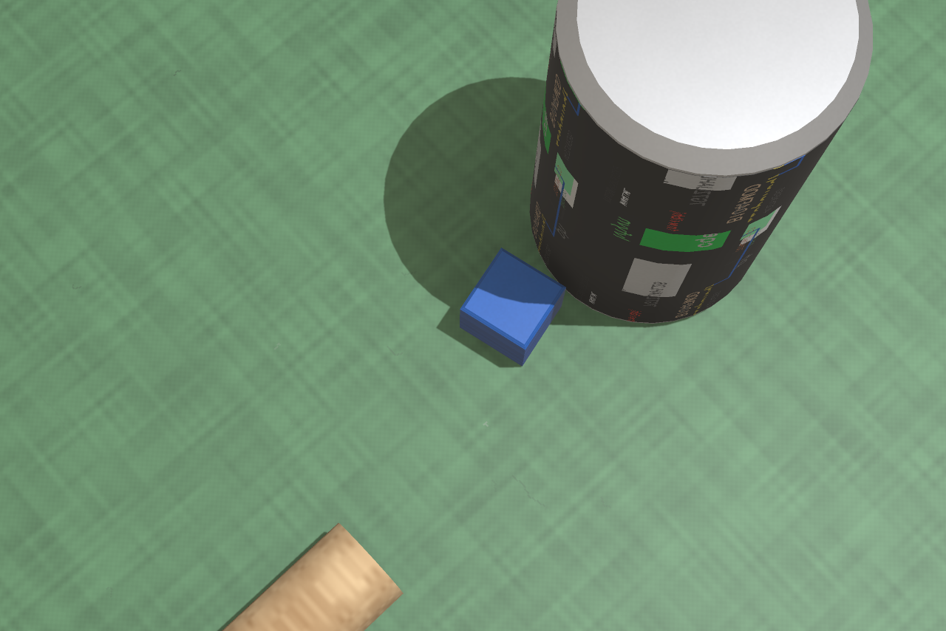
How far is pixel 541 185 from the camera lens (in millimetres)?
368

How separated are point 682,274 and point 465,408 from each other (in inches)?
3.03

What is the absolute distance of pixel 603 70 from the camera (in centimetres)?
29.3

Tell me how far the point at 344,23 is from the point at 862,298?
0.17m

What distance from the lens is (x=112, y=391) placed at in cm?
39.9

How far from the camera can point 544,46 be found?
0.43m

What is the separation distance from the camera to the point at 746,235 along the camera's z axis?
1.108 feet

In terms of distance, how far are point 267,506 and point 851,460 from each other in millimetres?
160

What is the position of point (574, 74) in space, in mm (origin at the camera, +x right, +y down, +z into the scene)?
(21, -49, 296)

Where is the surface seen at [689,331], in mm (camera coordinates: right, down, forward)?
(61, 4, 405)

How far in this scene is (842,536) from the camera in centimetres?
39.0

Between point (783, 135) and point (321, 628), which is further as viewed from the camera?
point (321, 628)

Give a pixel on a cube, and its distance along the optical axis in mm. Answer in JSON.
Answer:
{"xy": [511, 307], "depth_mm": 385}

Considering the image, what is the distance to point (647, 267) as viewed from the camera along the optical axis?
0.35 m

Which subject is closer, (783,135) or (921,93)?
(783,135)

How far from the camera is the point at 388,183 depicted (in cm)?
41.6

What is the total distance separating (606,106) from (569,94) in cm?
1.1

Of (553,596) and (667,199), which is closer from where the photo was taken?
(667,199)
